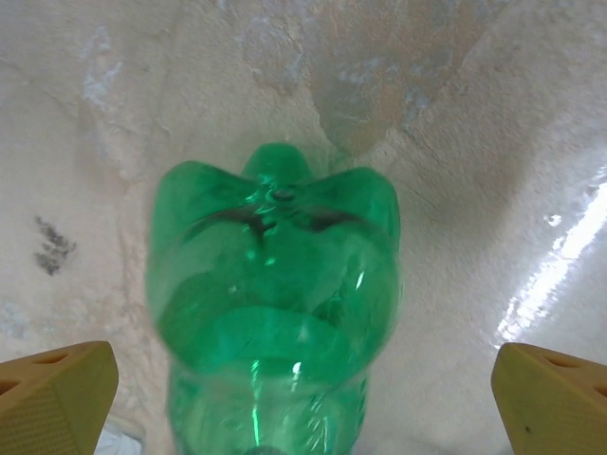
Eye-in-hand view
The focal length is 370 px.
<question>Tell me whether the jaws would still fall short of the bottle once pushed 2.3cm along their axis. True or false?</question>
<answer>False.</answer>
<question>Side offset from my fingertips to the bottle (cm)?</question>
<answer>0.1cm to the left.</answer>
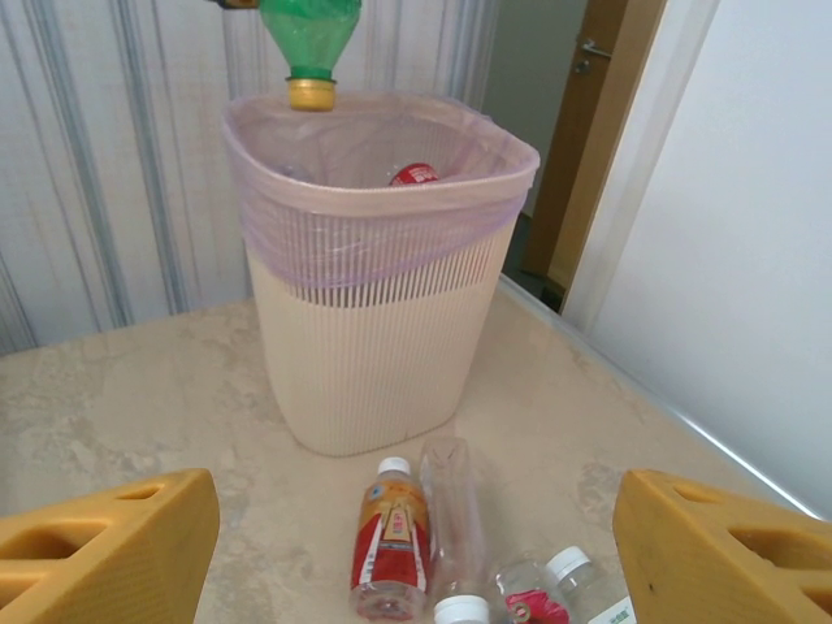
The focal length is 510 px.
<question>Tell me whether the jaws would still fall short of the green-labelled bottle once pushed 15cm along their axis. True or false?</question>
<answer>True.</answer>
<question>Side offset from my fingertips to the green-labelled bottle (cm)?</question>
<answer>6.7cm to the left.</answer>
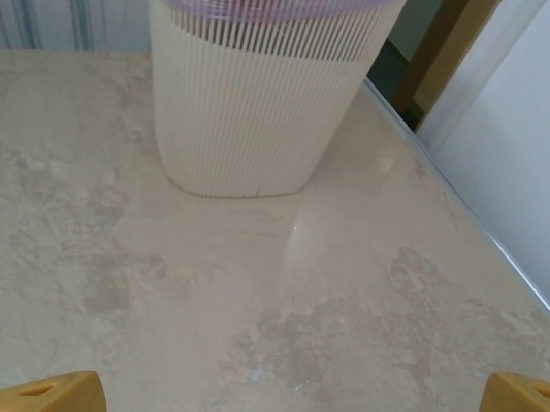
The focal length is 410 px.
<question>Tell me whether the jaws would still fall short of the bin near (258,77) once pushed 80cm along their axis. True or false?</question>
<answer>False.</answer>
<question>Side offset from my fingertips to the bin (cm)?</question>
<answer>3.2cm to the left.</answer>
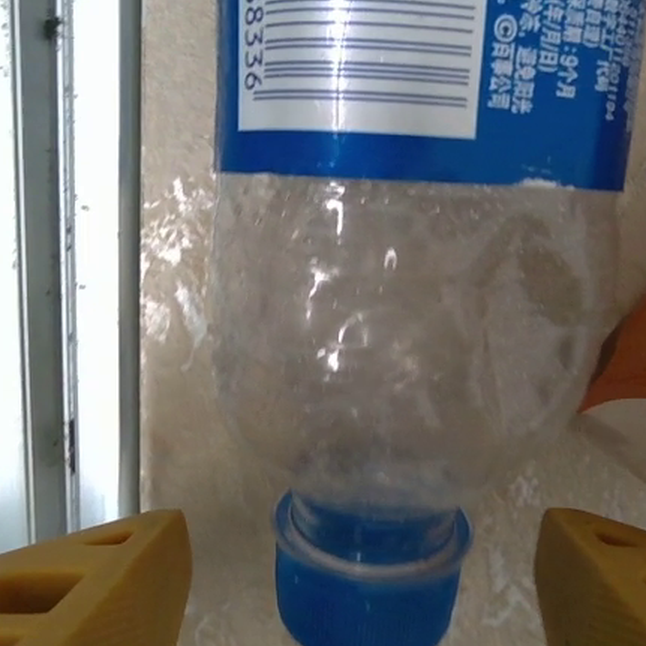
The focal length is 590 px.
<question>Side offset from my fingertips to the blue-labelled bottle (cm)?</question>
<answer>0.6cm to the right.</answer>
